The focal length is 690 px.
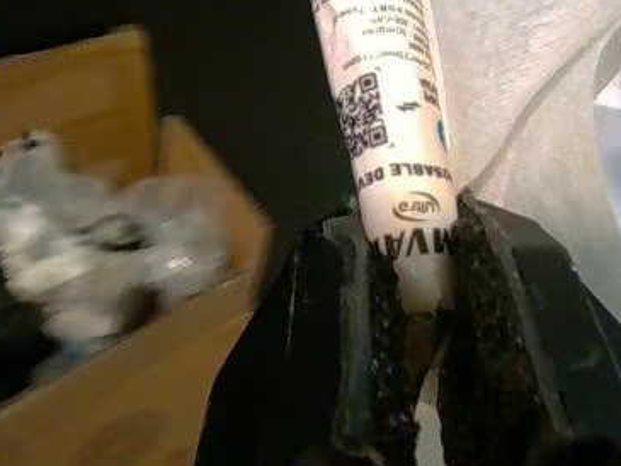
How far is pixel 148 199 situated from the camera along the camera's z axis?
0.522 metres

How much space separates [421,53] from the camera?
10.0 centimetres

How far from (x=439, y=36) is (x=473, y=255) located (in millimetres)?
52

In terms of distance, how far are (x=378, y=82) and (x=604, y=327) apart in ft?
0.149

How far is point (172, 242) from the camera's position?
47.9 cm

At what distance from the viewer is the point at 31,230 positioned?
52.0 cm

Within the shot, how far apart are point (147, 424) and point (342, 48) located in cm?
51.1

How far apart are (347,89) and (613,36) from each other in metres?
0.052

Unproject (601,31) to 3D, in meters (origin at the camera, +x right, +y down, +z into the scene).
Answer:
(0.051, -0.035, 0.116)

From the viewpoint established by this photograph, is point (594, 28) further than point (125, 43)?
No

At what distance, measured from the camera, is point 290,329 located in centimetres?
7.1

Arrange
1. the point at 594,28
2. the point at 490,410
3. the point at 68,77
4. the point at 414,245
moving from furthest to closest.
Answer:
1. the point at 68,77
2. the point at 594,28
3. the point at 414,245
4. the point at 490,410

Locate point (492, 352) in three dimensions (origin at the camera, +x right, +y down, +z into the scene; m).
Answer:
(0.018, 0.012, 0.068)

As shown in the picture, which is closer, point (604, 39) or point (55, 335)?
point (604, 39)

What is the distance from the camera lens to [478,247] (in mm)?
82

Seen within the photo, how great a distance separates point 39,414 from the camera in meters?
0.461

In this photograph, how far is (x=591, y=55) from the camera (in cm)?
11.5

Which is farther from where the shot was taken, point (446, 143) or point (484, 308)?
point (446, 143)

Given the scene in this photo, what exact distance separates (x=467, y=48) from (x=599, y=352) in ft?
0.220

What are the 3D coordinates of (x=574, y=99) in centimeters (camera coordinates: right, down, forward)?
(4.5, -2.3, 11.4)

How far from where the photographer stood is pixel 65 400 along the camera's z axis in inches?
18.41

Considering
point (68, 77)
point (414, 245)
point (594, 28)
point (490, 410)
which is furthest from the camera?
point (68, 77)
